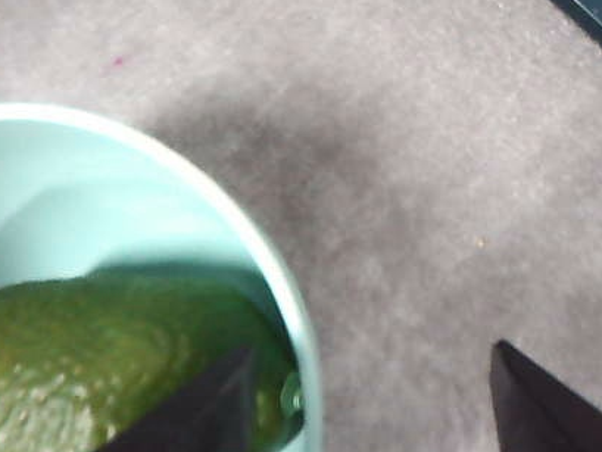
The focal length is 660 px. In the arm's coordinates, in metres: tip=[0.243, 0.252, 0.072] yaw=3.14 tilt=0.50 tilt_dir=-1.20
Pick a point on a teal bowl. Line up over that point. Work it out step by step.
Teal bowl: pixel (9, 193)
Spot straight below the gripper: (408, 337)
Gap right in the image ≈ -0.089 m
Gap up in the image ≈ 0.034 m
Image right, in the arm's axes = (cos(yaw), sin(yaw)) = (cos(3.14), sin(3.14)) = (-1.000, 0.002)
Image up, in the arm's axes = (-sin(yaw), cos(yaw)) = (-0.002, -1.000)
Move = gap right * image right + gap up * image up = -0.089 * (-1.000, 0.002) + 0.034 * (-0.002, -1.000) = (0.089, -0.034) m
New position = tip + move = (0.243, 0.252) + (0.089, -0.034) = (0.332, 0.218) m
Distance to move = sqrt(0.089^2 + (-0.034)^2) = 0.095 m
Lined up before moving (within 0.02 m)? 0.095 >= 0.02, so no
